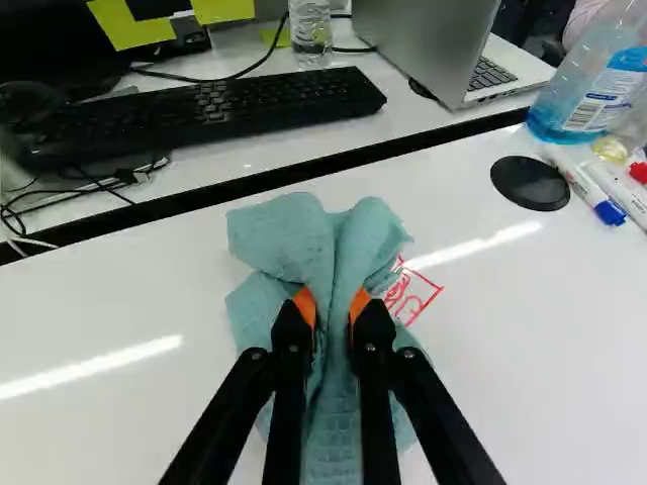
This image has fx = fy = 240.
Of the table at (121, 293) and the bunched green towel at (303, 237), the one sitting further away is the table.
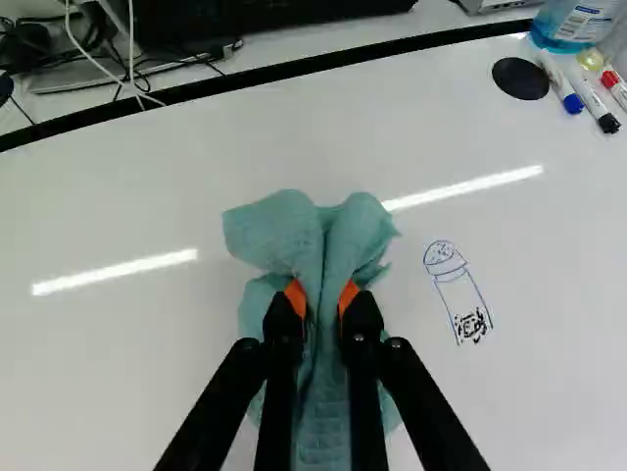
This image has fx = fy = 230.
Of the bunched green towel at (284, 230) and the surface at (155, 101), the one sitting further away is the surface at (155, 101).
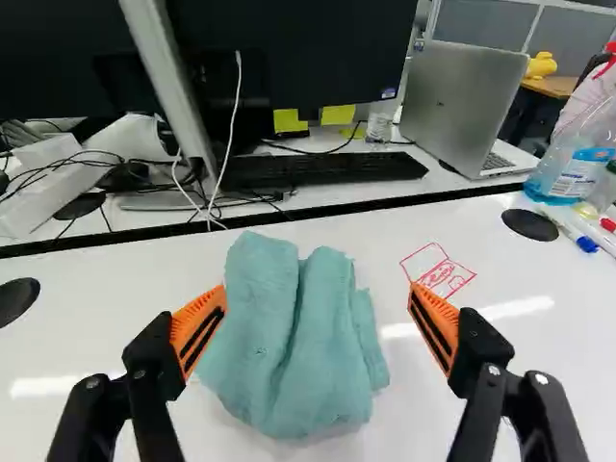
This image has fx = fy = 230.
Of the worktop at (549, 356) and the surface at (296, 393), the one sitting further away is the worktop at (549, 356).
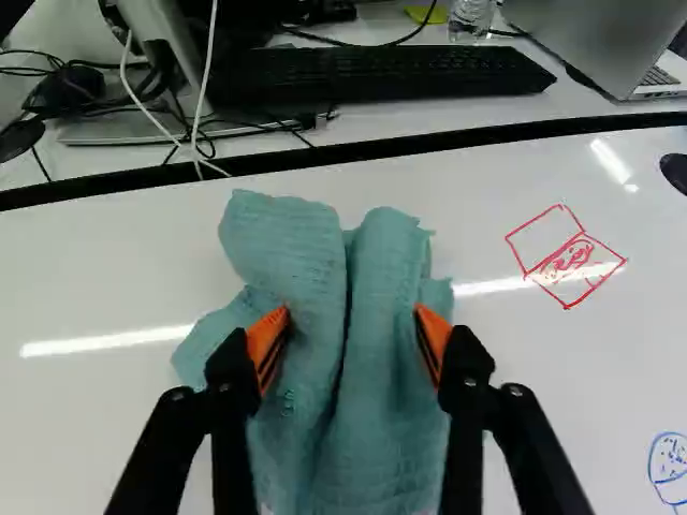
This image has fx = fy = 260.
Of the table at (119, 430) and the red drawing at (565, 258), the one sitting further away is the red drawing.
